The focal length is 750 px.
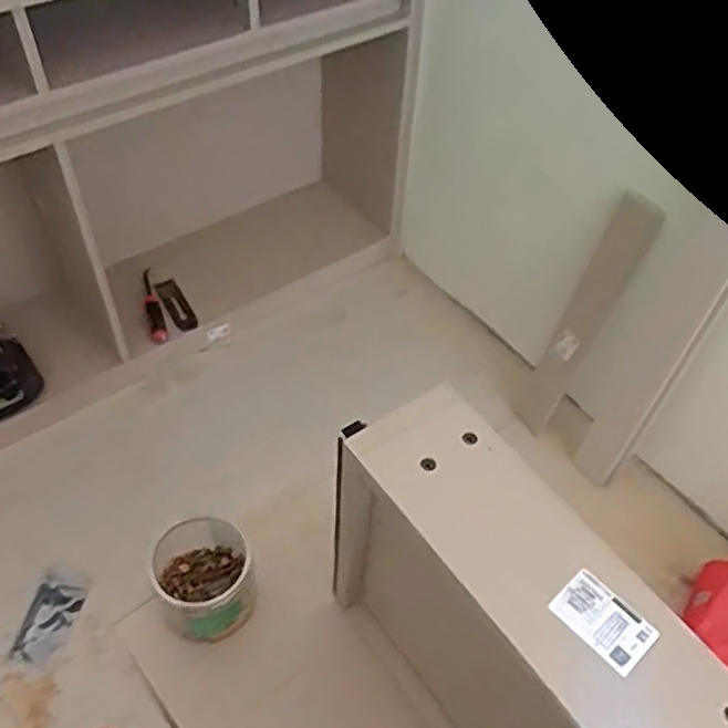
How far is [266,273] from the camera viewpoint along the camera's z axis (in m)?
2.222

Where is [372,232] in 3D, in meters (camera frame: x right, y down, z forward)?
(0.026, -0.411, 2.362)

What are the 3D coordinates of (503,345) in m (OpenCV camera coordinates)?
(0.389, -0.051, 2.095)

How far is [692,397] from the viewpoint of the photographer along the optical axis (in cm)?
174.9

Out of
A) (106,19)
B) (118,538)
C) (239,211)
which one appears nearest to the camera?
(106,19)

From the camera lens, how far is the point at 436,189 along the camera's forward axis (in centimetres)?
208.9

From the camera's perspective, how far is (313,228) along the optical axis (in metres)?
2.286

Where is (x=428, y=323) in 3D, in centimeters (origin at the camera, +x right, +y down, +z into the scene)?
(17.7, -11.0, 205.7)

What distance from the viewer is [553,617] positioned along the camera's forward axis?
47.8cm

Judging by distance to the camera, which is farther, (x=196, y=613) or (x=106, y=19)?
(x=106, y=19)

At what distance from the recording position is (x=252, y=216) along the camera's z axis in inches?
85.81

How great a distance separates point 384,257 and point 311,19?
73.6 centimetres

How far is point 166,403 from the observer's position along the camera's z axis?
1754 mm

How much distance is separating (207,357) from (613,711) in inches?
59.23

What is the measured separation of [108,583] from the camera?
1.451 metres

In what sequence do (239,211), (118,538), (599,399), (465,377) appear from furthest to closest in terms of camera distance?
(239,211) → (465,377) → (599,399) → (118,538)

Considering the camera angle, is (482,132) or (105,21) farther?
(482,132)

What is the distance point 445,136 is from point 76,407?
115.9 cm

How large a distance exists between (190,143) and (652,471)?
4.508ft

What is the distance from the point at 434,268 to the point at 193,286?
26.78 inches

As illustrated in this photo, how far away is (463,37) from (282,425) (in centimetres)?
105.1

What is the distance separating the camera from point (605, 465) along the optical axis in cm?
167.1
